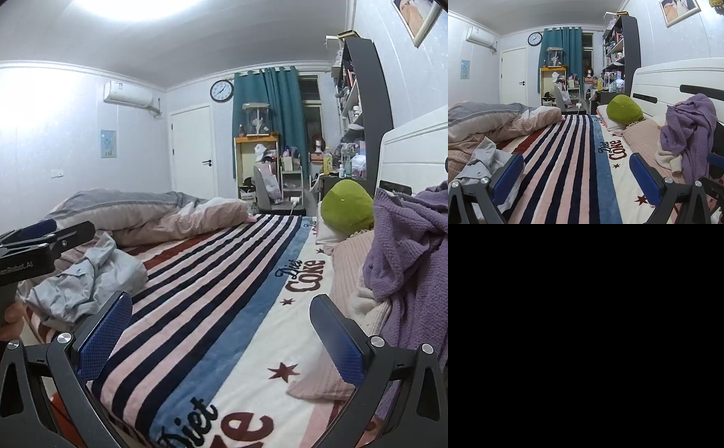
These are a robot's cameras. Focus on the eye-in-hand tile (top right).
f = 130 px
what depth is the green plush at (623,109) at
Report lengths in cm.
98 cm

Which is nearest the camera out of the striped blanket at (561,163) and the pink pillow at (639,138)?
the striped blanket

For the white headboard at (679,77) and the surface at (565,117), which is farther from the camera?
the surface at (565,117)

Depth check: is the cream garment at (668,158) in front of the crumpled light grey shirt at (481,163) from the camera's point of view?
no

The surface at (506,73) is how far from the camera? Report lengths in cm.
292 cm

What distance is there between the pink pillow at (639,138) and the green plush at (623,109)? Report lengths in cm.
34 cm

